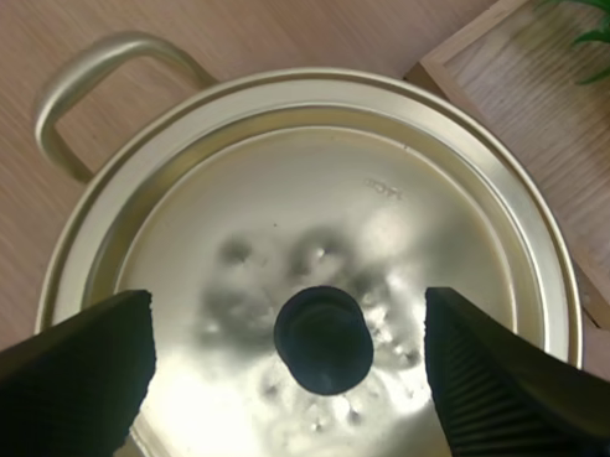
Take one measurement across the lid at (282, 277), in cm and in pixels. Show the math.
Actual size ≈ 16.8 cm
Opposite edges: (48, 277), (572, 277)
Apparent size = 572 - 48 = 524 px
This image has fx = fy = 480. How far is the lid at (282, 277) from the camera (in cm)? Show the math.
Depth = focal length * actual size / apparent size = 480 * 16.8 / 524 = 15.4 cm
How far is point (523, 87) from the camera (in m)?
0.240
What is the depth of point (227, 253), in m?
0.155
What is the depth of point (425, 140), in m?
0.166
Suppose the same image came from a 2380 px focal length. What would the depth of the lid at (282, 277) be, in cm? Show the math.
Depth = focal length * actual size / apparent size = 2380 * 16.8 / 524 = 76.3 cm
